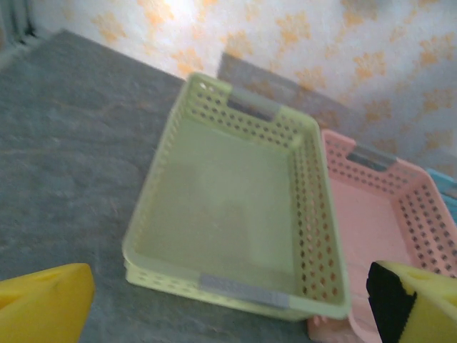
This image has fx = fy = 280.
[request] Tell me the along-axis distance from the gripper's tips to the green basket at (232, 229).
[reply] 21.9 centimeters.
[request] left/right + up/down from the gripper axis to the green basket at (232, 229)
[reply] Right 0.5 centimeters, down 14.7 centimeters.
